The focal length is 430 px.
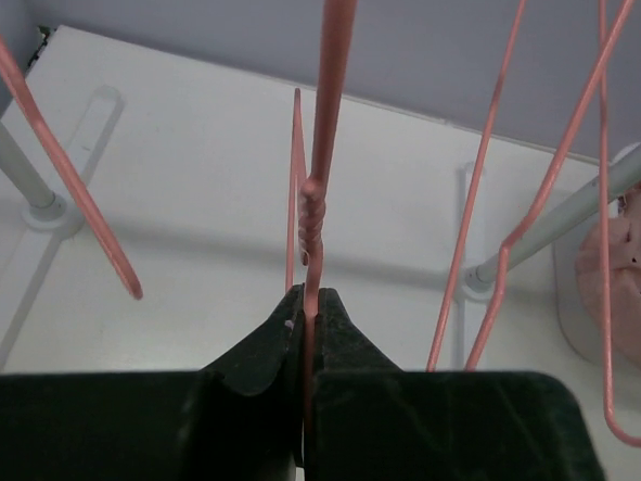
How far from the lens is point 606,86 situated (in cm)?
56.9

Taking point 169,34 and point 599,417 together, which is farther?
point 169,34

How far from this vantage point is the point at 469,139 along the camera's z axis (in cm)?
66.4

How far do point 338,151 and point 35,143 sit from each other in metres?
0.392

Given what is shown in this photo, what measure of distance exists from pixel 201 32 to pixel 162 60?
0.245 ft

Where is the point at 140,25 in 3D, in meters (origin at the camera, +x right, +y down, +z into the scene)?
(-0.251, -0.300, 0.599)

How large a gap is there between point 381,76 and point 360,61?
0.039m

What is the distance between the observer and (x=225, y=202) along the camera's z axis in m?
0.548

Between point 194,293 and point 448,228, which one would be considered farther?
point 448,228

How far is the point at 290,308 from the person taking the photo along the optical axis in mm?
119

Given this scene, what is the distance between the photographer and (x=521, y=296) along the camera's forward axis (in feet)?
1.841

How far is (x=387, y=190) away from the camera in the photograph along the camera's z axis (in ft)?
1.960

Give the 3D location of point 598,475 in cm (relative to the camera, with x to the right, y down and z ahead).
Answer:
(1.9, 1.6, 2.8)

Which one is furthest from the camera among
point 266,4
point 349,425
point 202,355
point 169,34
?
point 169,34

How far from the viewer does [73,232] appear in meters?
0.497

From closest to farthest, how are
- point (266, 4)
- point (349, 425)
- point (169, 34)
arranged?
point (349, 425), point (266, 4), point (169, 34)

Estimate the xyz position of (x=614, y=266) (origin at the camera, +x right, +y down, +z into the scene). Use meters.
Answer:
(0.301, 0.027, 0.422)

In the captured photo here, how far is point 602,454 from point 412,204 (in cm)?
38.4

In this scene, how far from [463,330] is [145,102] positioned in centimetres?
51.8

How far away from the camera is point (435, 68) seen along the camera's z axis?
23.22 inches

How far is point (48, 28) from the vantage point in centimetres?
61.9

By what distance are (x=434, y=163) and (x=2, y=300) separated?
563 mm

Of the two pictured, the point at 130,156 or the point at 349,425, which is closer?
the point at 349,425
